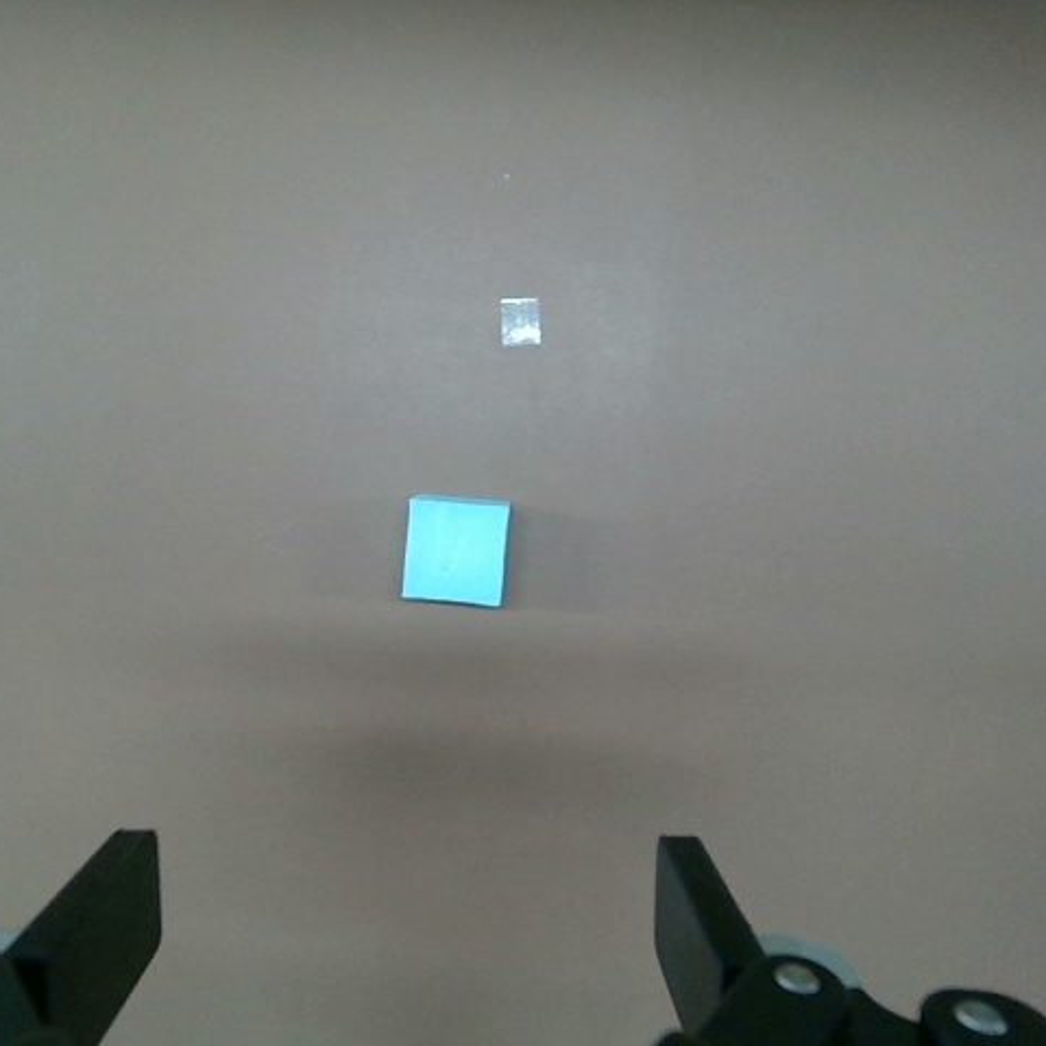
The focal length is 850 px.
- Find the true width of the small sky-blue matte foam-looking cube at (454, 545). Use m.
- around 0.060 m
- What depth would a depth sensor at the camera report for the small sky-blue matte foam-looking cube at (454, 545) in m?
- around 0.517 m
